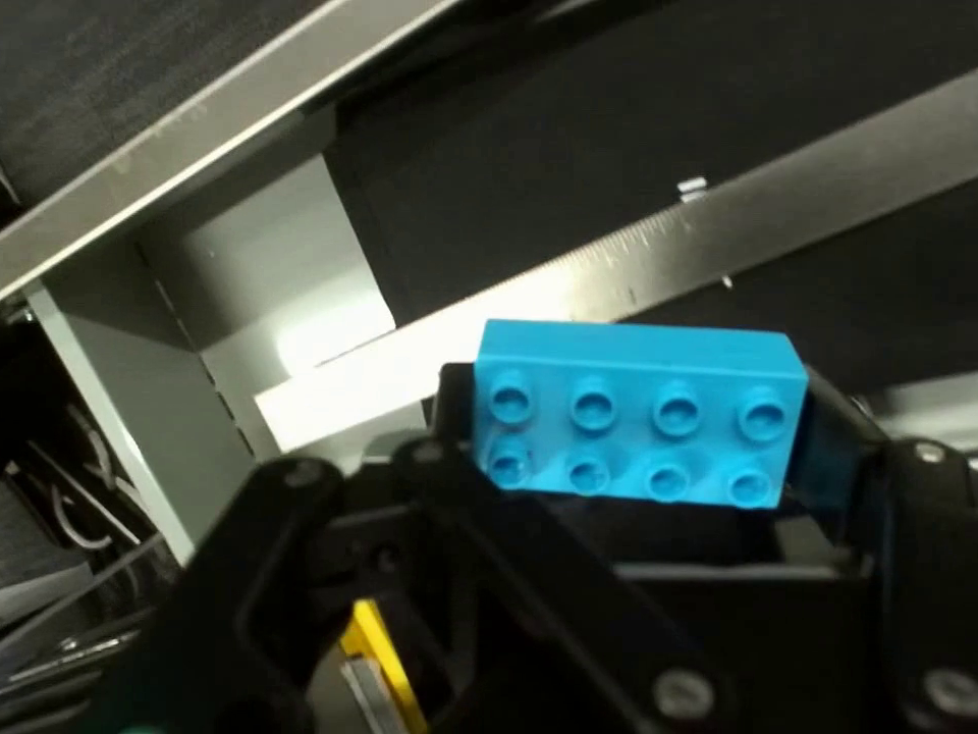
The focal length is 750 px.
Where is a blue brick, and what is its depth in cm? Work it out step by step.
Position in the image: (640, 413)
Endpoints: (633, 498), (643, 326)
Apparent size = √((643 - 633)² + (498 - 326)²) = 172 px
Physical size ≈ 3.6 cm
Distance from the camera = focal length · physical size / apparent size = 750 · 3.6 / 172 = 15.7 cm
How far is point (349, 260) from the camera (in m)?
0.325
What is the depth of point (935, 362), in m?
0.219
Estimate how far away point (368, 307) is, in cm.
33.0
